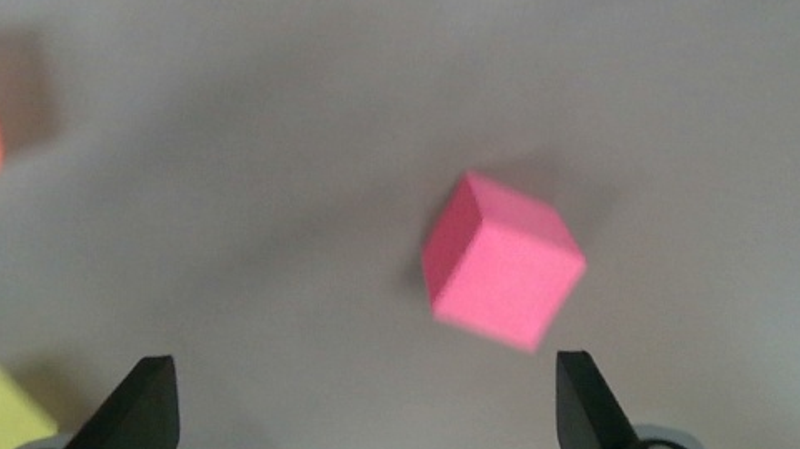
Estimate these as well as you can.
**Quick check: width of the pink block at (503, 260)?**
About 0.081 m

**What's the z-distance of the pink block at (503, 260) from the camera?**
About 0.328 m

